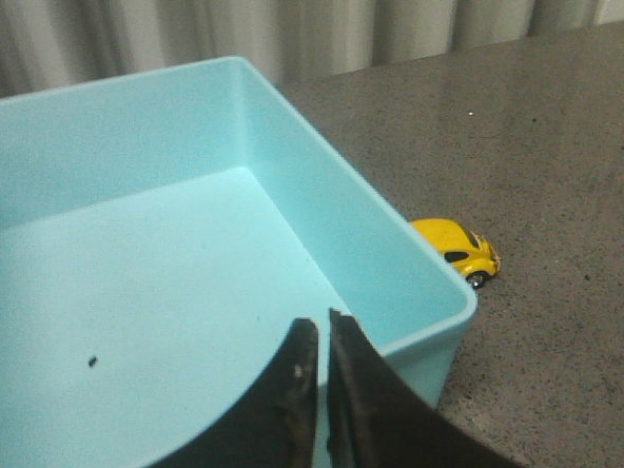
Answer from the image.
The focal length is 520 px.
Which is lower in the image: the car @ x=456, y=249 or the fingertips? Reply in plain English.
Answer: The fingertips are lower in the image.
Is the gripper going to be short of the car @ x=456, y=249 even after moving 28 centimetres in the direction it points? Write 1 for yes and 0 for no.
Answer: 0
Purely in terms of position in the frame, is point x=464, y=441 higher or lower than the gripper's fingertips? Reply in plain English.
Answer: Point x=464, y=441 is lower in the frame.
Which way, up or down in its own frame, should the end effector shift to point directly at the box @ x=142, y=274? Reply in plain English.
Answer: To aim directly at the box @ x=142, y=274, the end effector must shift, in its own frame, down.
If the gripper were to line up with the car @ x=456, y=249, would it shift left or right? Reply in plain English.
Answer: In this image, the car @ x=456, y=249 sits on the gripper's right.
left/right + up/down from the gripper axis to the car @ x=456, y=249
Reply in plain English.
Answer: To center the car @ x=456, y=249 on the tool axis, the gripper moves 9.4 centimetres right and 6.1 centimetres down.
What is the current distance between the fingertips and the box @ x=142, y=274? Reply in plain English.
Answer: From the end effector fingertips to the box @ x=142, y=274 it is 29.1 centimetres.
